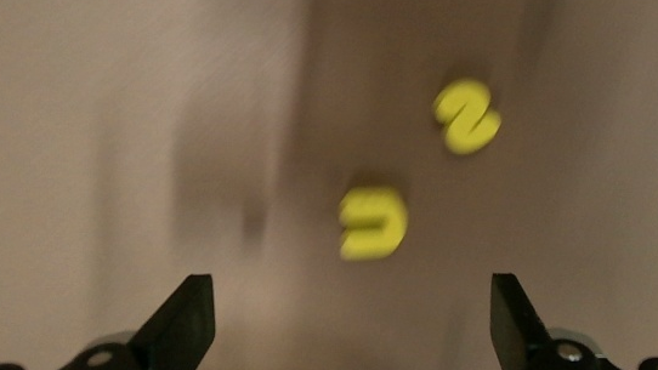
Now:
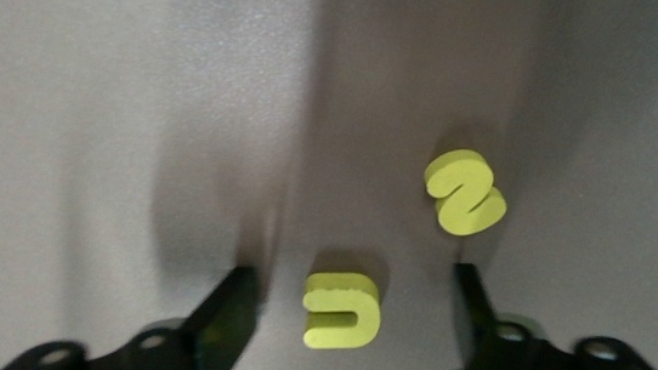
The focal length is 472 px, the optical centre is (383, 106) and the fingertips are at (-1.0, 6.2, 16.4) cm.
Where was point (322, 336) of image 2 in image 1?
[355, 246]
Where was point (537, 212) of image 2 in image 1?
[523, 129]
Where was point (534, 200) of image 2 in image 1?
[524, 118]
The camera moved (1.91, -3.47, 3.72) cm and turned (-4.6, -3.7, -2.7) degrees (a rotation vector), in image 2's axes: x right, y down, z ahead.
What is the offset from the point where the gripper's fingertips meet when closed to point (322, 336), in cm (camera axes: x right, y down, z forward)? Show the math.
Match in image 1: (355, 246)
Lens distortion: small
Corrected for the turn = (355, 246) rotated by (4.6, 3.7, 2.7) degrees = (380, 205)
Disparity in y = 205 - 336 = -131 px
Pixels from centre = 205 - 106 = 99 px
Depth = (focal length * move down - pixels from centre * move ahead) / disparity = (472 * (-3.47) - 99 * 3.72) / (-131) = (-1637.84 - 368.28) / (-131) = -2006.12 / (-131) = 15.3 cm
Right of the camera = (x - centre x) * depth / focal length = (322 - 383) * 15.3 / 472 = -2.0 cm
Down from the camera = (y - centre y) * depth / focal length = (336 - 106) * 15.3 / 472 = 7.5 cm
Offset = (right, down, depth) - fingertips = (-2.0, 7.5, 15.3) - (-1.0, 6.2, 16.4) = (-1.0, 1.3, -1.1) cm
Would the fingertips close on that exact spot? maybe
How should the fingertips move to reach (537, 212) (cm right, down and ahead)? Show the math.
Match in image 1: (523, 129)
Lens distortion: small
Corrected for the turn = (523, 129) rotated by (4.6, 3.7, 2.7) degrees = (556, 99)
Disparity in y = 99 - 212 = -113 px
Pixels from centre = 99 - 106 = -7 px
Depth = (focal length * move down - pixels from centre * move ahead) / disparity = (472 * (-3.47) - (-7) * 3.72) / (-113) = (-1637.84 - (-26.04)) / (-113) = -1611.8 / (-113) = 14.3 cm
Right of the camera = (x - centre x) * depth / focal length = (537 - 383) * 14.3 / 472 = 4.7 cm
Down from the camera = (y - centre y) * depth / focal length = (212 - 106) * 14.3 / 472 = 3.2 cm
Offset = (right, down, depth) - fingertips = (4.7, 3.2, 14.3) - (-1.0, 6.2, 16.4) = (5.7, -3.0, -2.1) cm
Would the fingertips close on that exact spot? no
